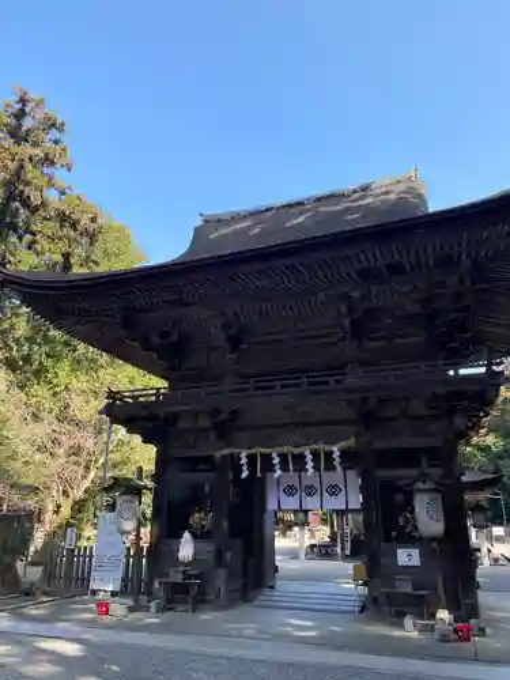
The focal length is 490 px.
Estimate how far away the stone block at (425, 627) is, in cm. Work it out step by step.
Edge pixels: (414, 626), (435, 626)
True size: about 30.5 cm
Apparent size = 435 - 414 = 21 px
Distance from the camera = focal length * true size / apparent size = 490 * 30.5 / 21 = 711.7 cm
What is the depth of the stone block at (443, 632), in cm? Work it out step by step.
Edge pixels: (435, 635), (455, 635)
True size: about 28.1 cm
Apparent size = 455 - 435 = 20 px
Distance from the camera = focal length * true size / apparent size = 490 * 28.1 / 20 = 688.5 cm
